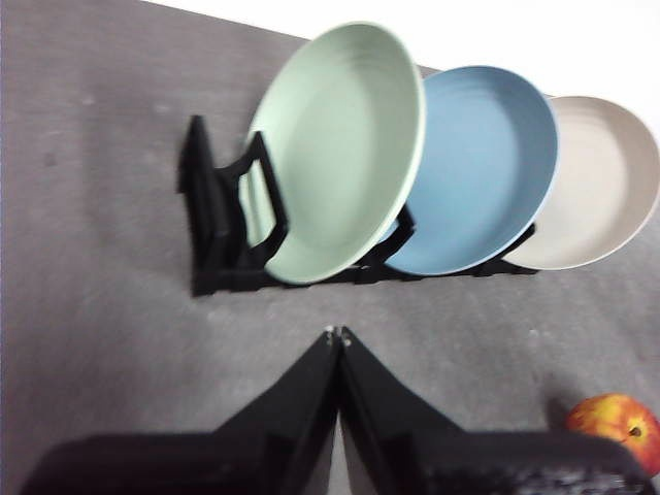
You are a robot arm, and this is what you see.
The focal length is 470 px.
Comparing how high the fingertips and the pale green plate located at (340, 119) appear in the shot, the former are lower.
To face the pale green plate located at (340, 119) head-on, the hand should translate 0.2 cm right and 3.7 cm up.
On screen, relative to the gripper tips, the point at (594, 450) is lower.
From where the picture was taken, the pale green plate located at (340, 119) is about 38.0 cm away.
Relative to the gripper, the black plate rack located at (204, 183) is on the left.
